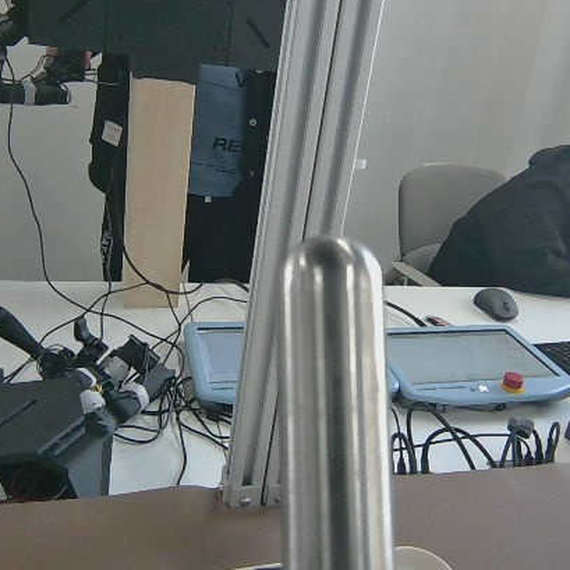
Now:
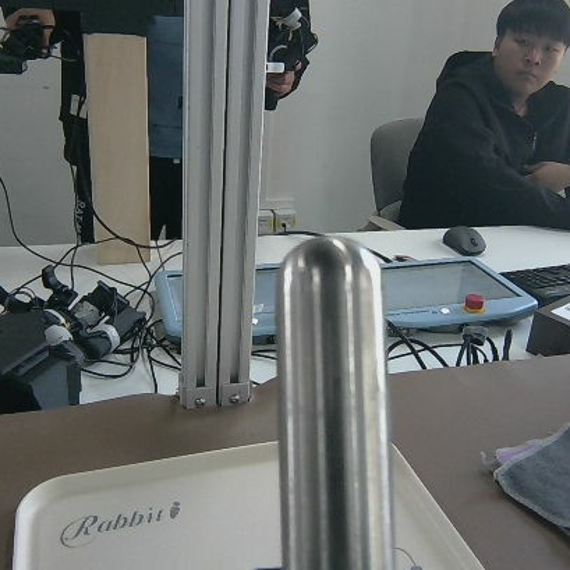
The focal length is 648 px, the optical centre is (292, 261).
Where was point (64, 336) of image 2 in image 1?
[97, 402]
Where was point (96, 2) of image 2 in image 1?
[148, 47]
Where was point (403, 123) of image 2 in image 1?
[434, 169]
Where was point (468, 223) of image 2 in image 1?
[500, 283]
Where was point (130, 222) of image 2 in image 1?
[161, 266]
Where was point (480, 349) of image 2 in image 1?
[524, 441]
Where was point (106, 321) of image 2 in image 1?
[136, 379]
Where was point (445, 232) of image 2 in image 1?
[477, 292]
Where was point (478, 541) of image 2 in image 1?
out of view
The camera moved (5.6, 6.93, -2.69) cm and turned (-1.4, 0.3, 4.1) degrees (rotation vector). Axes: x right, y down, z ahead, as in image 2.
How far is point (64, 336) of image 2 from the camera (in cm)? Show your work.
Match in image 1: (97, 402)
Lens distortion: small
Without the rotation = (97, 402) rotated by (1.4, -0.3, -4.1) degrees = (104, 399)
Disparity in y = 399 - 336 = 63 px
Pixels from centre = 399 - 261 = 138 px
Depth = (focal length · move down - pixels from centre · move ahead) / disparity = (648 · 6.93 - 138 · (-2.69)) / 63 = (4490.64 - (-371.22)) / 63 = 4861.86 / 63 = 77.2 cm
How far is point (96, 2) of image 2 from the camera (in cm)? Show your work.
Match in image 1: (148, 47)
Lens distortion: small
Without the rotation = (148, 47) rotated by (1.4, -0.3, -4.1) degrees = (128, 40)
Disparity in y = 40 - 2 = 38 px
Pixels from centre = 40 - 261 = -221 px
Depth = (focal length · move down - pixels from centre · move ahead) / disparity = (648 · 6.93 - (-221) · (-2.69)) / 38 = (4490.64 - 594.49) / 38 = 3896.15 / 38 = 102.5 cm
